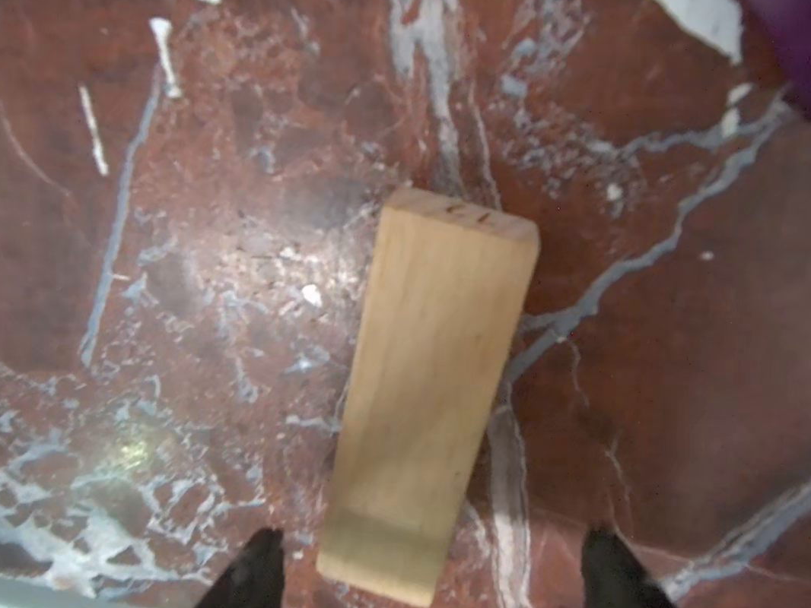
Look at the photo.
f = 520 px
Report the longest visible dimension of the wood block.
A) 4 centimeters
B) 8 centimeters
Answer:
B)
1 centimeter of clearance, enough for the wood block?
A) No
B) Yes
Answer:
A)
